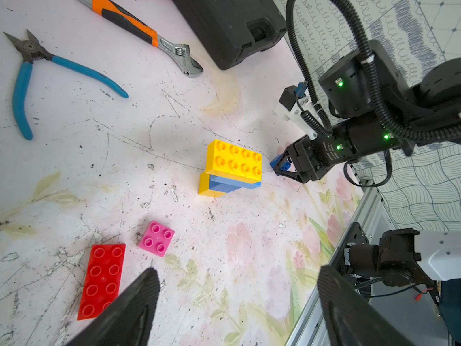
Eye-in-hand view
<question>Which side of the image is free of the red brick at pixel (x=102, y=280), right or left?</question>
<answer>Right</answer>
<question>Would the pink brick at pixel (x=156, y=239) be on the right or left hand side of a person looking over the camera's shoulder?</question>
<answer>Left</answer>
<question>Pushing the pink brick at pixel (x=156, y=239) leftward: does that bring it nearer the image centre?</question>
<answer>No</answer>
